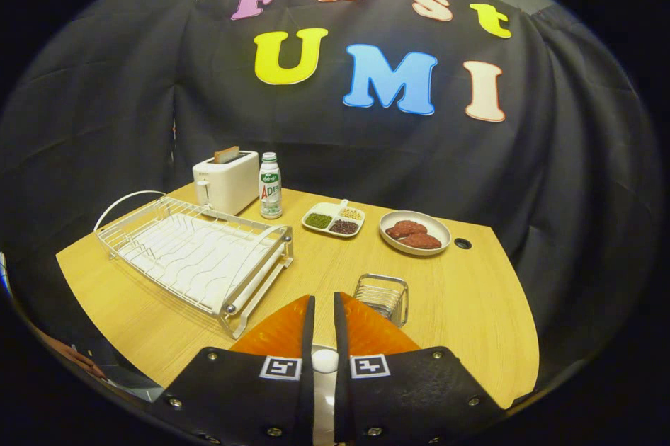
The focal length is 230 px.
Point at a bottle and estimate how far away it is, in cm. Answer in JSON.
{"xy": [270, 185], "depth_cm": 58.8}
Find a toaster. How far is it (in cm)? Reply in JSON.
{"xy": [226, 182], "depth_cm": 55.3}
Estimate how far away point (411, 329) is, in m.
0.310
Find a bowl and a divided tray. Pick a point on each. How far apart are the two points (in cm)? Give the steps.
Bowl: pixel (416, 231), depth: about 59.4 cm
Divided tray: pixel (333, 219), depth: about 64.2 cm
Offset across the image: about 22.5 cm
Depth offset = 64.2 - 59.4 = 4.8 cm
Straight-line distance = sqrt(offset across the image^2 + depth offset^2) = sqrt(22.5^2 + 4.8^2) = 23.0 cm
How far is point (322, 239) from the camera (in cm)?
57.4
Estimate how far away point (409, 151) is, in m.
0.793
